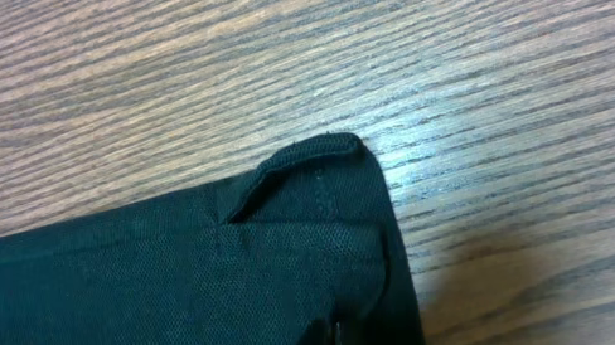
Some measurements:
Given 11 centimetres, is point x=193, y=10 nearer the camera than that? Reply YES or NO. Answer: NO
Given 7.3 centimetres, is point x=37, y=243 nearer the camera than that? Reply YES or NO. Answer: NO
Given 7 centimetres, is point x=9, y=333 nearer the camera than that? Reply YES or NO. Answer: NO
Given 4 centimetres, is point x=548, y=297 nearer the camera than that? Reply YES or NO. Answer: NO
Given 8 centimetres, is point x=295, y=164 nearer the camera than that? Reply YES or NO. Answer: NO
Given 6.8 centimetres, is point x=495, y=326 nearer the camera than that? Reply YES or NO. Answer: NO
